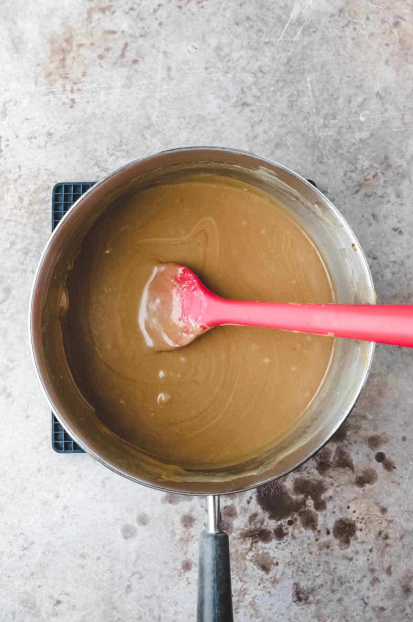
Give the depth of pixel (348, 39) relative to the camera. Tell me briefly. Roughly 464 millimeters from the viewpoint.
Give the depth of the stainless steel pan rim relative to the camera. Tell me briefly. Roughly 359 millimeters from the viewpoint.
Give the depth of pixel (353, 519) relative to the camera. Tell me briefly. Roughly 459 millimeters from the viewpoint.
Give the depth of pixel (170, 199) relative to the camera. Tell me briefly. Roughly 413 millimeters from the viewpoint.
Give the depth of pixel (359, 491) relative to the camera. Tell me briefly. Roughly 459 millimeters from the viewpoint.
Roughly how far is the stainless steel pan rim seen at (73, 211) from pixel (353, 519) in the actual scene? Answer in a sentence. It comes to 296 millimeters.
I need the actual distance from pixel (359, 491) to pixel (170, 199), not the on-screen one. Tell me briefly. Roughly 250 millimeters.
